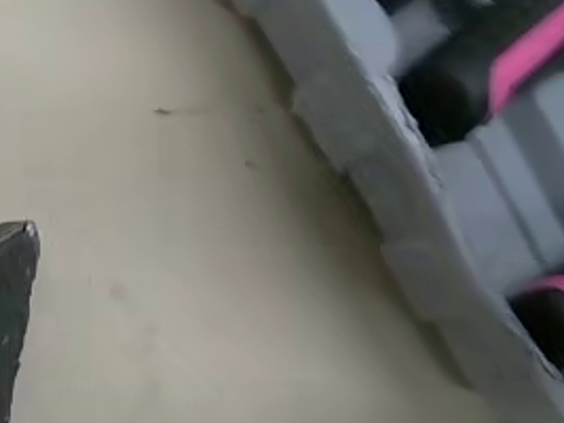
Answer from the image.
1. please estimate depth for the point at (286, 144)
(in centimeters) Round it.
Maybe 13 centimeters.
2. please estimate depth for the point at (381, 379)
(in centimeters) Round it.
Maybe 13 centimeters.
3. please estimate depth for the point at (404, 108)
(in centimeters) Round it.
Maybe 12 centimeters.
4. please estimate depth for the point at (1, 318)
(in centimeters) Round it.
Maybe 9 centimeters.
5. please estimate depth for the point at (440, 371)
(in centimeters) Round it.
Maybe 13 centimeters.
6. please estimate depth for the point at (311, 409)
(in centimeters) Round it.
Maybe 12 centimeters.
